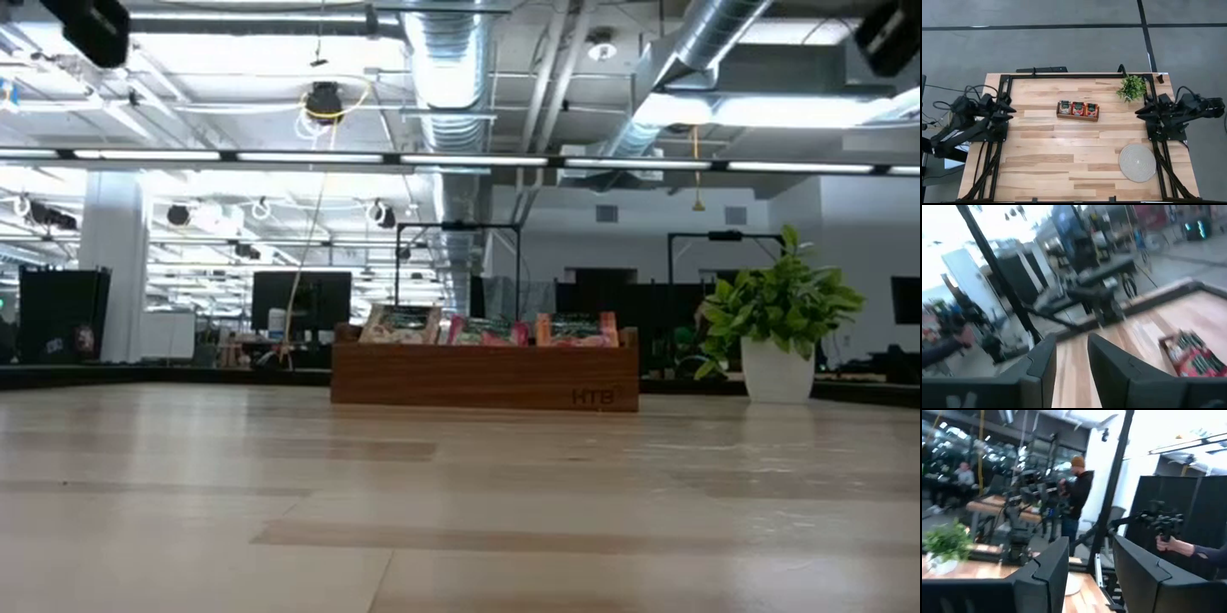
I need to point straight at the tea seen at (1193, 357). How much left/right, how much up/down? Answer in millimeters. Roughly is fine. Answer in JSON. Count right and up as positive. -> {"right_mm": 277, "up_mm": -172}
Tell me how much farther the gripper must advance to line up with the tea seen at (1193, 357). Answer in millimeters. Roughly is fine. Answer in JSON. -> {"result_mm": 222}
